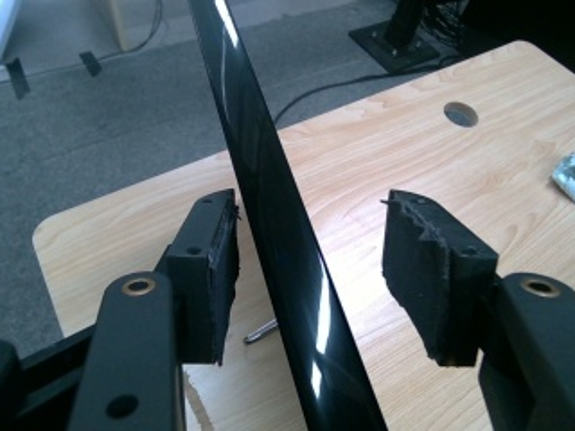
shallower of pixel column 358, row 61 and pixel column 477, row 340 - Pixel column 477, row 340
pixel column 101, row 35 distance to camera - 1.5 meters
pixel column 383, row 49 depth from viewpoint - 1.7 meters
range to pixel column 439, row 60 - 1.7 meters
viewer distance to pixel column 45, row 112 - 1.3 meters
